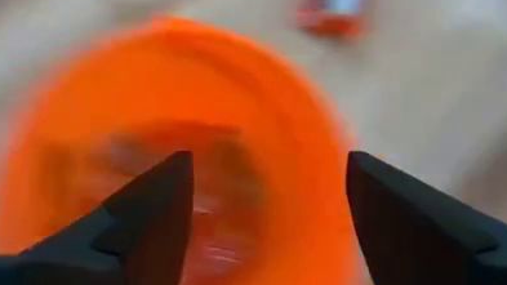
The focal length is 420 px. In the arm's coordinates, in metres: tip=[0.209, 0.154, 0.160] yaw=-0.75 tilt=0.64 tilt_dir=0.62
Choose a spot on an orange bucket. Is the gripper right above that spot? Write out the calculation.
Orange bucket: pixel (178, 71)
Going straight down, the gripper lands at: (220, 198)
Offset right in the picture ~ -0.026 m
Offset up in the picture ~ 0.056 m
Picture right, in the arm's axes = (cos(yaw), sin(yaw)) = (cos(-0.75), sin(-0.75)) = (0.732, -0.682)
Picture up, in the arm's axes = (-sin(yaw), cos(yaw)) = (0.682, 0.732)
Move = offset right * picture right + offset up * picture up = -0.026 * (0.732, -0.682) + 0.056 * (0.682, 0.732) = (0.019, 0.059) m
New position = tip + move = (0.209, 0.154) + (0.019, 0.059) = (0.228, 0.213) m
Length of the move = sqrt(0.019**2 + 0.059**2) = 0.062 m
Lined up (within 0.02 m)? 0.062 >= 0.02, so no
